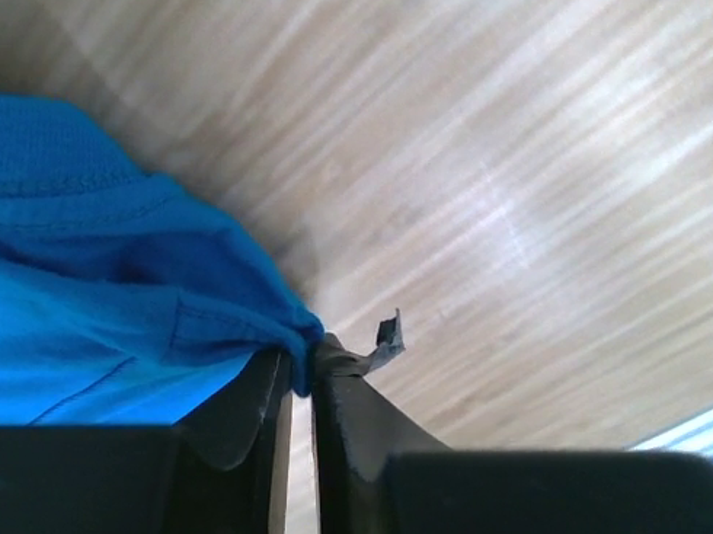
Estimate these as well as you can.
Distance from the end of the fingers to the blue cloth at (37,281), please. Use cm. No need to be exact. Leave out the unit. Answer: 7
